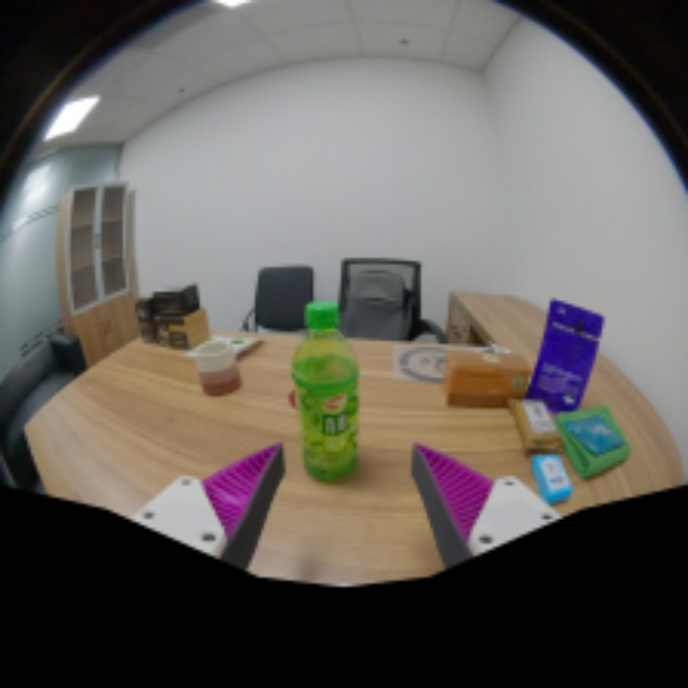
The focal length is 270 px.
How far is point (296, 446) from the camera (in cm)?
34.3
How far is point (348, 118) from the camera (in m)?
1.26
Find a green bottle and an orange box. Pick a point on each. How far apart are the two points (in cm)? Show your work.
Green bottle: at (324, 367), depth ≈ 23.2 cm
Orange box: at (474, 379), depth ≈ 39.6 cm
Gap across the image ≈ 23.0 cm
Depth gap = 39.6 - 23.2 = 16.4 cm
Total distance = √(gap across the image² + depth gap²) = √(23.0² + 16.4²) = 28.2 cm
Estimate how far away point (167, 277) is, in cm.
191.5
